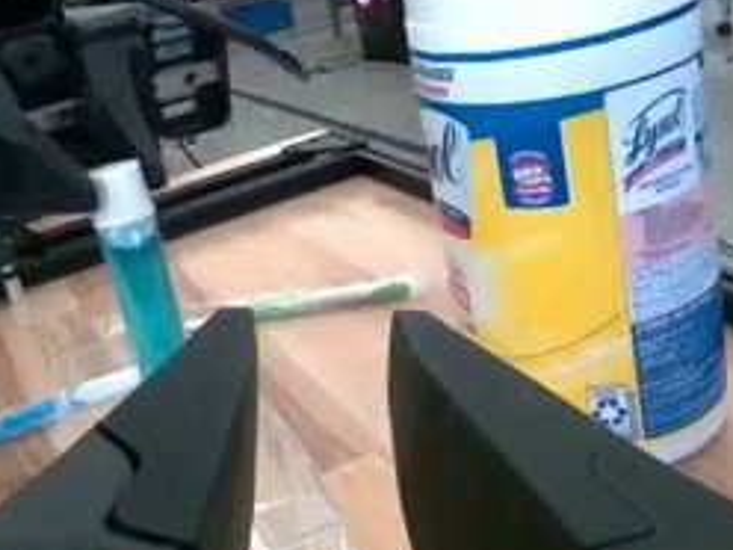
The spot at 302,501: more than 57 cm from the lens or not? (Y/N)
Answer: N
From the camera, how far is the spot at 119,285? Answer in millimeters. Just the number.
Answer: 339
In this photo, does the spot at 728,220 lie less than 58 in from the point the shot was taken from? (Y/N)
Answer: N
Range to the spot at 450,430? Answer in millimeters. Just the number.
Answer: 85
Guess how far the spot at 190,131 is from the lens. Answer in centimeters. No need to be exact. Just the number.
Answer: 44
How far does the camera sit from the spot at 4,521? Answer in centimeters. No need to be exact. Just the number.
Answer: 6
